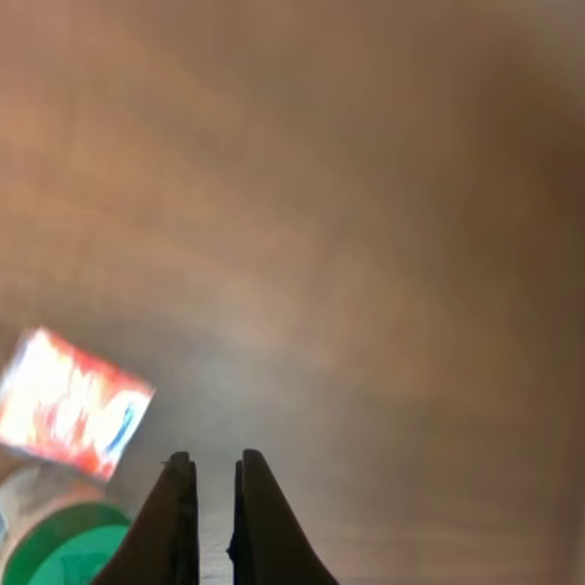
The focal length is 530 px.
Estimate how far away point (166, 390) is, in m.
0.33
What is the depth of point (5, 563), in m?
0.22
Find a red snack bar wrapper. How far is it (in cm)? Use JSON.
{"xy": [65, 407], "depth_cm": 26.8}
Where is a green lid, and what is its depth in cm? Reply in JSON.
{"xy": [65, 550], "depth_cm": 20.9}
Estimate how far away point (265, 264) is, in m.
0.37
